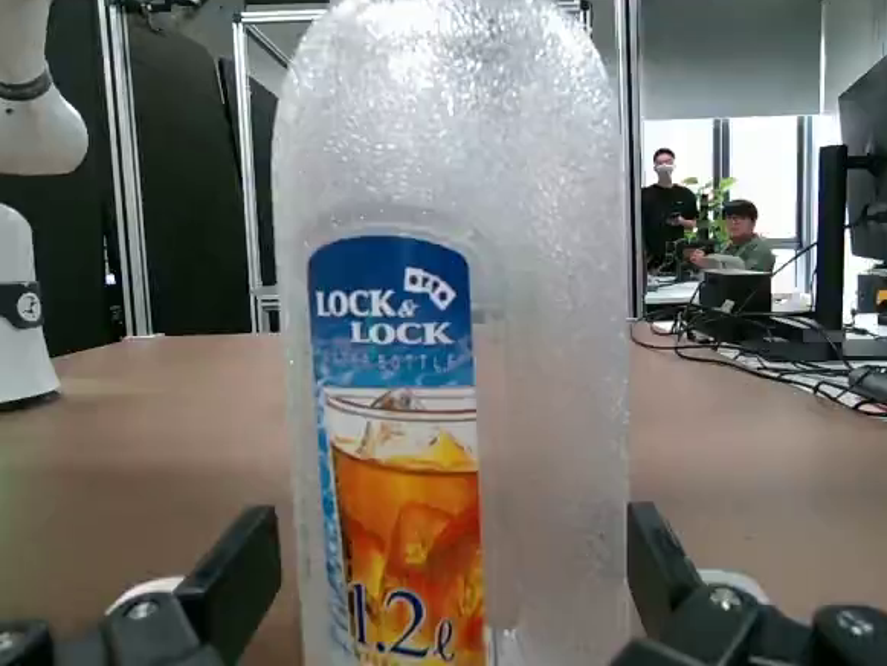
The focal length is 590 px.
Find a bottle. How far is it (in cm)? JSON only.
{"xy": [457, 237], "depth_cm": 11.6}
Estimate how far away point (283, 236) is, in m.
0.132
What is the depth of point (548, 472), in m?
0.128
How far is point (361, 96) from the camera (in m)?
0.117
